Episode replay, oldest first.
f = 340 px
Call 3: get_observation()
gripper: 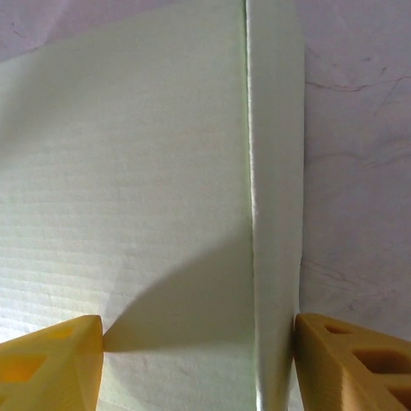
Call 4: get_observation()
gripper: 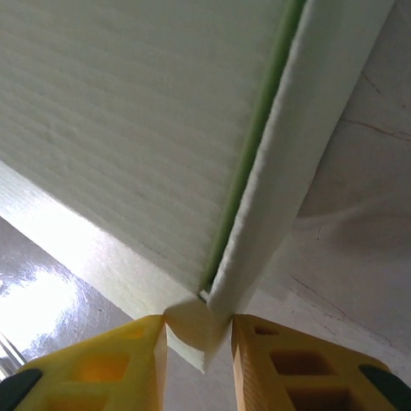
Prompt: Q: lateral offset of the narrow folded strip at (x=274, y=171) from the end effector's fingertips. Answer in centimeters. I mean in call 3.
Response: Right: 1.6 cm.

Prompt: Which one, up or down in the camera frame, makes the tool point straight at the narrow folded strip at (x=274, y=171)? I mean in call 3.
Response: Up.

